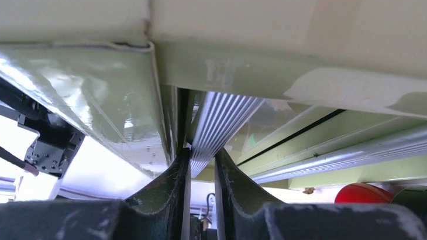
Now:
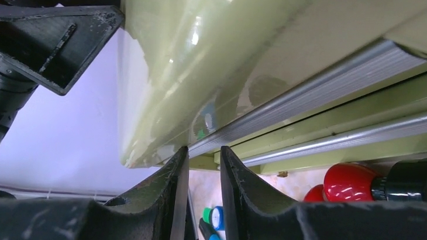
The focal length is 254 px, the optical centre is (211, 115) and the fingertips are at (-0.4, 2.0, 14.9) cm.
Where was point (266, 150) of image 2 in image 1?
[269, 167]
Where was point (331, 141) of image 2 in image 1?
[321, 162]
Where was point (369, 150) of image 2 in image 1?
[378, 171]
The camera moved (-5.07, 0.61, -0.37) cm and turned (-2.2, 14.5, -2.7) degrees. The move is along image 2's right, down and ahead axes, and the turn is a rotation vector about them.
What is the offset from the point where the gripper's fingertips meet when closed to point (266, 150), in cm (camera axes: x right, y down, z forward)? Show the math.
Same point in image 1: (269, 167)
Lens distortion: small
Corrected for the turn = (269, 167) rotated by (2.2, -14.5, 2.7) degrees = (201, 157)
Parallax in x = 201 - 266 = -65 px
Pixels from centre = 201 - 211 = -10 px
Depth = (focal length × move right - pixels from centre × move ahead) / parallax = (254 × (-5.07) - (-10) × (-0.37)) / (-65) = (-1287.78 - 3.7) / (-65) = -1291.48 / (-65) = 19.9 cm
Right of the camera = (x - centre x) × depth / focal length = (266 - 211) × 19.9 / 254 = 4.3 cm
Down from the camera = (y - centre y) × depth / focal length = (150 - 115) × 19.9 / 254 = 2.7 cm
Offset = (right, down, depth) - fingertips = (4.3, 2.7, 19.9) - (-0.4, 2.0, 14.9) = (4.7, 0.7, 5.0) cm
Between the fingers? no
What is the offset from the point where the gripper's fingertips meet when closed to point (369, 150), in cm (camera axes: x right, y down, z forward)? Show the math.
Same point in image 1: (378, 171)
Lens distortion: small
Corrected for the turn = (378, 171) rotated by (2.2, -14.5, 2.7) degrees = (295, 160)
Parallax in x = 295 - 369 = -74 px
Pixels from centre = 295 - 211 = 84 px
Depth = (focal length × move right - pixels from centre × move ahead) / parallax = (254 × (-5.07) - 84 × (-0.37)) / (-74) = (-1287.78 - (-31.08)) / (-74) = -1256.7 / (-74) = 17.0 cm
Right of the camera ≈ 10.8 cm
Down from the camera ≈ 2.3 cm
Offset = (right, down, depth) - fingertips = (10.8, 2.3, 17.0) - (-0.4, 2.0, 14.9) = (11.2, 0.3, 2.1) cm
Between the fingers? no
